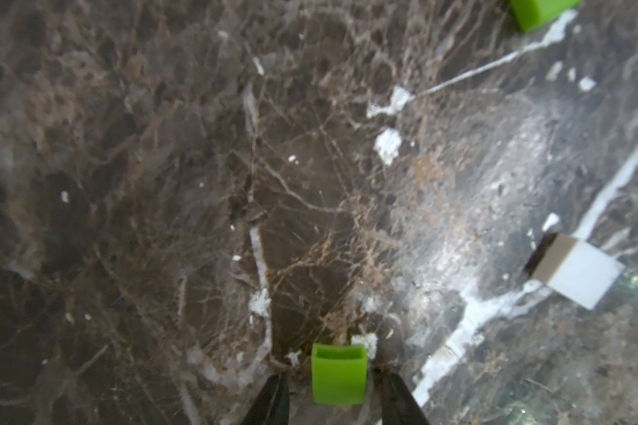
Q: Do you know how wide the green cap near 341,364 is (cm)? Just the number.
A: 1.8
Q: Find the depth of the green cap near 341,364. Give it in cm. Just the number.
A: 8.7
